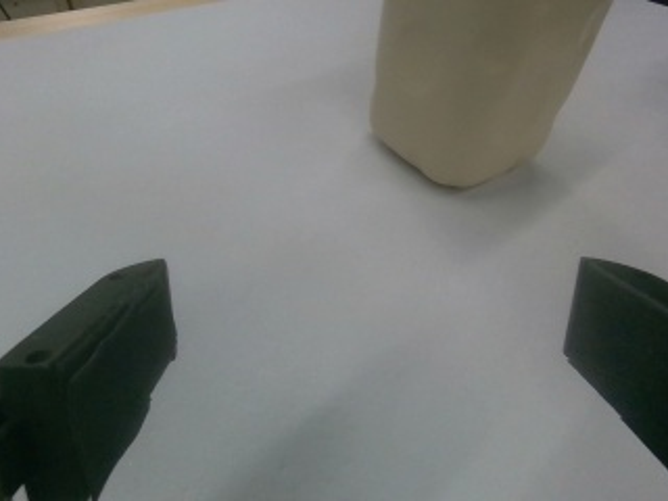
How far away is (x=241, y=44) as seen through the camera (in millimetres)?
353

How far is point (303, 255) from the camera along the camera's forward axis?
20.5 cm

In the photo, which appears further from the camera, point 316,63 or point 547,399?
point 316,63

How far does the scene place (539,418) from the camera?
0.160 meters

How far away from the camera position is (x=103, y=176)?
233 mm

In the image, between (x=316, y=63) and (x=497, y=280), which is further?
(x=316, y=63)

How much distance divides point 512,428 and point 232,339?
106mm

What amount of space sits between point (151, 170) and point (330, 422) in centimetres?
16.3

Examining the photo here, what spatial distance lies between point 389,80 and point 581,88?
194mm

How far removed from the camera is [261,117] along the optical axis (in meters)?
0.280

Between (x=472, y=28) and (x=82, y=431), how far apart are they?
0.608ft

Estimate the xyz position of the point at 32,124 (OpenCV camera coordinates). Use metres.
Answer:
(-0.176, -0.074, 0.259)

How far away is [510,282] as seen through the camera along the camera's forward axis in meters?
0.203

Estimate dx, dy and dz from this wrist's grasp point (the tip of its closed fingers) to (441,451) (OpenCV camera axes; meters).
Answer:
(0.028, 0.059, 0.036)

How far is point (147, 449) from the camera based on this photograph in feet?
0.471

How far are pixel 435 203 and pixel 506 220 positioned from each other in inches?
1.44

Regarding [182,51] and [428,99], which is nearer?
[428,99]

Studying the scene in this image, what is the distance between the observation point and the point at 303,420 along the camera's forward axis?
15.4 centimetres

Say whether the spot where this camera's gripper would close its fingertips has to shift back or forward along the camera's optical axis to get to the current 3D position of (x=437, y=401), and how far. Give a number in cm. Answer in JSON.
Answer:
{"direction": "forward", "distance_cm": 4.8}

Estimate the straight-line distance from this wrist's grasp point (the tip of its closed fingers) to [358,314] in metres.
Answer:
0.074

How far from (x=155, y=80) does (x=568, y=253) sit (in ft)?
0.900

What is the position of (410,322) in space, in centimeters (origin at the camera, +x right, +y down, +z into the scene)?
(3.1, 2.9, 18.4)

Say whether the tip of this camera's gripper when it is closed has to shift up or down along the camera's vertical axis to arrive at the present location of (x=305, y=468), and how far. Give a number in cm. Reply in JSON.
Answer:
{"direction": "down", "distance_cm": 6.2}

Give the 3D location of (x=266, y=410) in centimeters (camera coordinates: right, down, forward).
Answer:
(-2.3, 5.5, 15.5)

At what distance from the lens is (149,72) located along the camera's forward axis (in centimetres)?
31.2

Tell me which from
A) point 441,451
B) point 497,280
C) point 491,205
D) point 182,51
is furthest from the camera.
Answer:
point 182,51

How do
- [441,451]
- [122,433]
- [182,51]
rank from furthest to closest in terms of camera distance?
[182,51] → [441,451] → [122,433]
